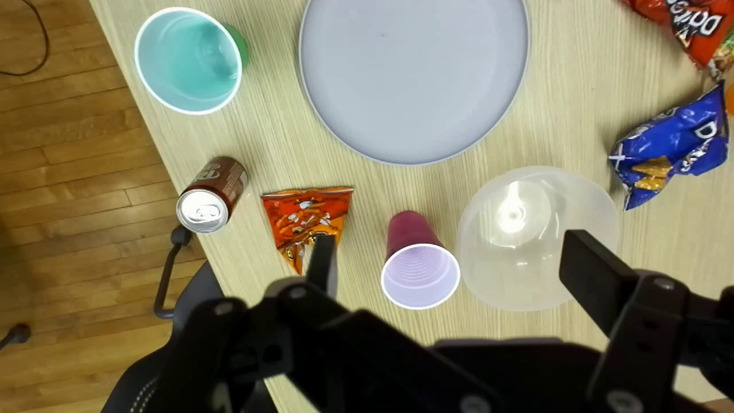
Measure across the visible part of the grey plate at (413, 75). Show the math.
Actual size ≈ 26.0 cm
Edge pixels: (303, 82), (520, 82)
Apparent size = 520 − 303 = 217 px
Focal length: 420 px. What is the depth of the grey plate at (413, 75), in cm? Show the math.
Distance from the camera = focal length × actual size ÷ apparent size = 420 × 26.0 ÷ 217 = 50.3 cm
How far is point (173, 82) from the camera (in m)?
0.41
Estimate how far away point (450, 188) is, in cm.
57.2
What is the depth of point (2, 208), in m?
1.32
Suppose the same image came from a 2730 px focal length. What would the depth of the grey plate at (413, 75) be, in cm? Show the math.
Distance from the camera = focal length × actual size ÷ apparent size = 2730 × 26.0 ÷ 217 = 327.1 cm
